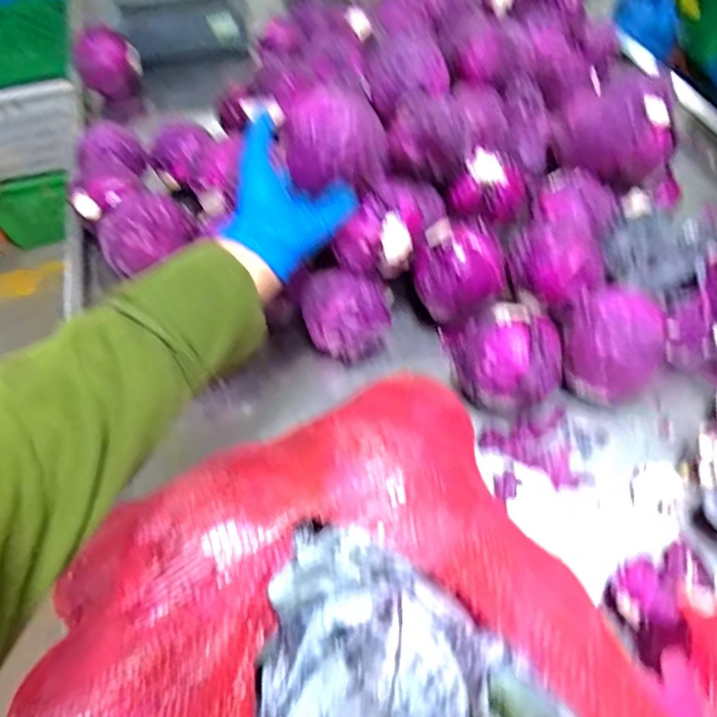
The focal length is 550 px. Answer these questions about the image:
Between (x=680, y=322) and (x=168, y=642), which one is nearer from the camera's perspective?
(x=168, y=642)

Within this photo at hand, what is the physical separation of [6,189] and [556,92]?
179.4 centimetres

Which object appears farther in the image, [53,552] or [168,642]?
[168,642]

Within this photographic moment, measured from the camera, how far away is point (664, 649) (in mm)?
547

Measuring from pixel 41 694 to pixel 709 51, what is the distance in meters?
2.787

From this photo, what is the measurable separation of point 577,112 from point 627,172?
10.8 centimetres

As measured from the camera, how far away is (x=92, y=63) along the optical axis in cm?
113.1

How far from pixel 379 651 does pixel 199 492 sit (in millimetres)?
168

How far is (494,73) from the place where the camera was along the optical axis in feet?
2.882

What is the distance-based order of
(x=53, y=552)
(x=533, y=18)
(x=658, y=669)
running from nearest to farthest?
(x=53, y=552), (x=658, y=669), (x=533, y=18)

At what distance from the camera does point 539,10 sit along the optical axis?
1.062 metres

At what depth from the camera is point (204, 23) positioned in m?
1.182

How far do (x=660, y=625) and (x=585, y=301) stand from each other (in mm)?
359

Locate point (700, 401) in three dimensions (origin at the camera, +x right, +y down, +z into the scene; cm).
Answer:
(42.8, 5.4, 69.2)

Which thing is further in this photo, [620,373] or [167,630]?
[620,373]

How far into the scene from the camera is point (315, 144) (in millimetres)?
586

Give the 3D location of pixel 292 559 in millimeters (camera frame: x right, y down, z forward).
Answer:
(-45, 137, 377)

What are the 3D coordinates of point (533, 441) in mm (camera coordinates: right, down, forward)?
(214, 101, 678)

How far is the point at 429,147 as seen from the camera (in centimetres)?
75.3

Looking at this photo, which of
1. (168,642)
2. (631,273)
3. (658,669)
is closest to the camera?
(168,642)

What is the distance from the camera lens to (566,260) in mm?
672

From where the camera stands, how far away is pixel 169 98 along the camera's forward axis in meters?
1.282

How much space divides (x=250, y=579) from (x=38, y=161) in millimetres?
1907
